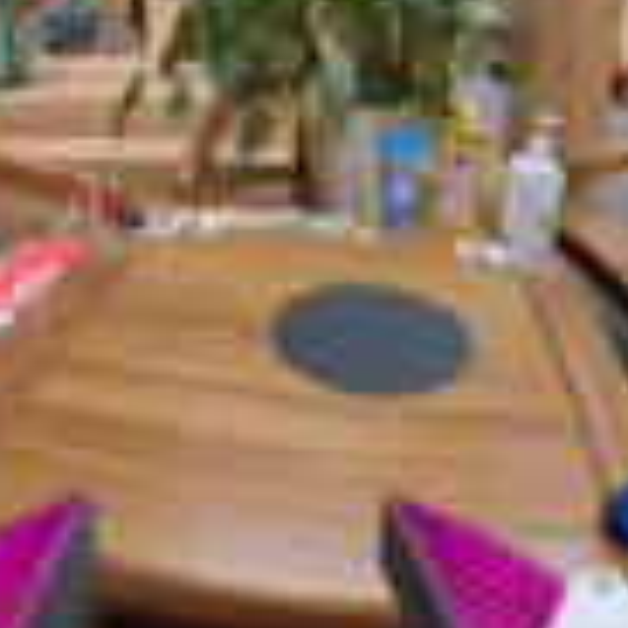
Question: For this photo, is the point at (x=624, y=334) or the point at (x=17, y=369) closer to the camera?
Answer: The point at (x=17, y=369)

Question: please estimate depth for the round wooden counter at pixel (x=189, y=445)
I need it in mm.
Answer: 475 mm

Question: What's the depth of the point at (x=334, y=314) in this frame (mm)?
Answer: 675 mm

